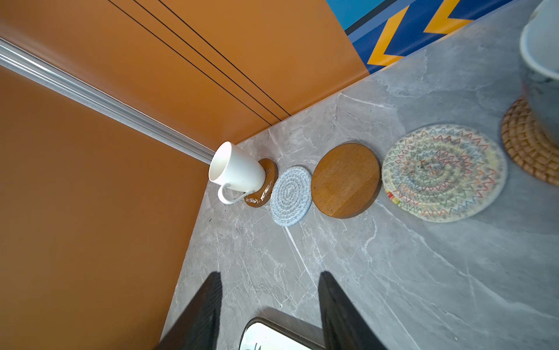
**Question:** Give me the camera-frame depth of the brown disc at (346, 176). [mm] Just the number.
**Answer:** 286

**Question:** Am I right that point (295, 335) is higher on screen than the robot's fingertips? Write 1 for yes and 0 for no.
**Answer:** 0

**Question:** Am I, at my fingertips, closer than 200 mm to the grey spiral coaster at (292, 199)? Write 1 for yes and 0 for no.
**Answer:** 0

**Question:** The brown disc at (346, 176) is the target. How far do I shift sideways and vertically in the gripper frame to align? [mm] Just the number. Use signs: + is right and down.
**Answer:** (111, 50)

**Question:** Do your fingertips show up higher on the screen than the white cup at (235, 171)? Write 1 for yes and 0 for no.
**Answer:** 0

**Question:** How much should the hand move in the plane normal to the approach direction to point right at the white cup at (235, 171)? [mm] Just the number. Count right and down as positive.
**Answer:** (-66, 83)

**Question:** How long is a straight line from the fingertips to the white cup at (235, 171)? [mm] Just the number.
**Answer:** 289

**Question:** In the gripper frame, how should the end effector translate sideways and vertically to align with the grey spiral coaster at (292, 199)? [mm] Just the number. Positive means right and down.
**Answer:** (39, 120)

